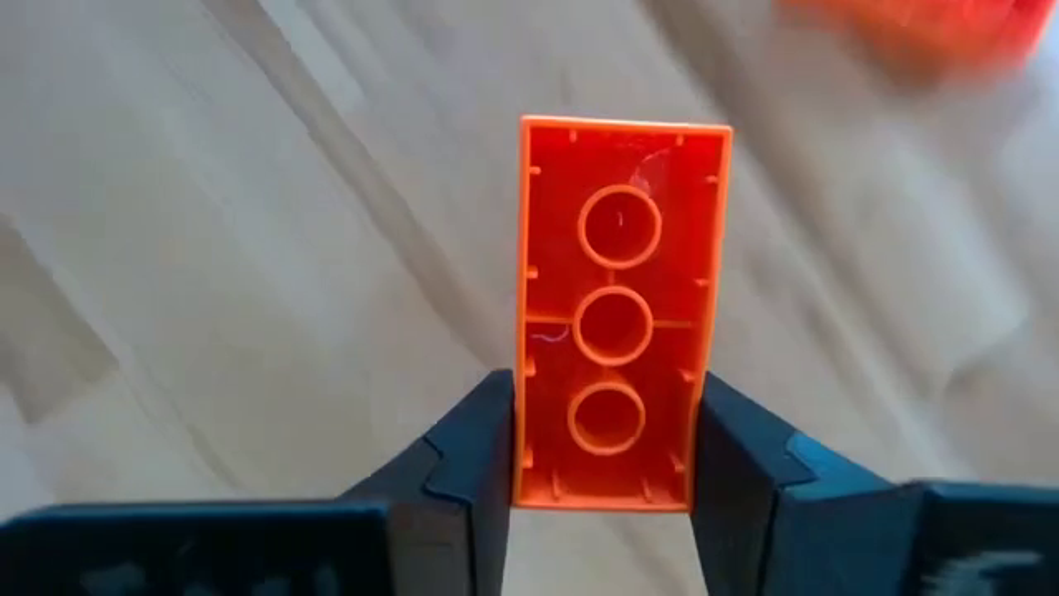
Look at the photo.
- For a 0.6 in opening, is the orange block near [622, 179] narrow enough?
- No.
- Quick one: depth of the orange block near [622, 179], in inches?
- About 3.2 in.
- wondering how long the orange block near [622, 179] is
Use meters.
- around 0.061 m
